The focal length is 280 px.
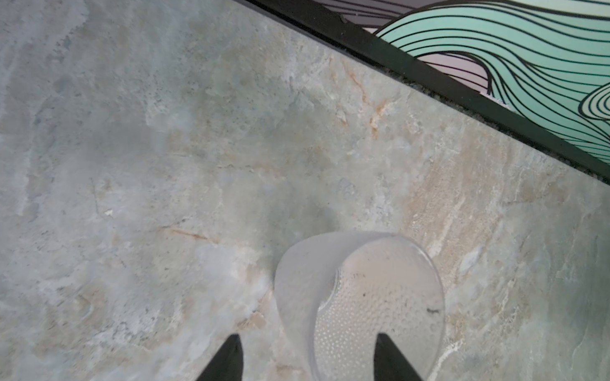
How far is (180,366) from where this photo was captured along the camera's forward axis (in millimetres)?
160

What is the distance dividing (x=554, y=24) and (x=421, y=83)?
101mm

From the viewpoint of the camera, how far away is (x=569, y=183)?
1.137 feet

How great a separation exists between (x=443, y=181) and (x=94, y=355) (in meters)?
0.271

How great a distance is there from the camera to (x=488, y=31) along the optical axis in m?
0.229

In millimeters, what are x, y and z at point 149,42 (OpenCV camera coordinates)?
(-87, -78, 157)

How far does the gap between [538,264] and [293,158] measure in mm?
314

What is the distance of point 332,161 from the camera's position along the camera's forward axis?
204 millimetres

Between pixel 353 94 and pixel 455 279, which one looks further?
pixel 455 279

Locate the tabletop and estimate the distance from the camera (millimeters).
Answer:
(88, 147), 145 millimeters

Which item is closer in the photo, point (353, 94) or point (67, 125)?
point (67, 125)

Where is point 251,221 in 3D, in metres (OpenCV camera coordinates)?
(-0.034, 0.018, 0.178)

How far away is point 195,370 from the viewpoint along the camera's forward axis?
163 millimetres

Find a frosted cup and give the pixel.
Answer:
[364, 297]

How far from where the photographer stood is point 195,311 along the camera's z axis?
0.538ft

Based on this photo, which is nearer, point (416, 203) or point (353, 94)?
point (353, 94)

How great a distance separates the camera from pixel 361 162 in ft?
0.706

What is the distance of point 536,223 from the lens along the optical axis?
1.028 ft

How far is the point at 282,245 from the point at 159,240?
73mm
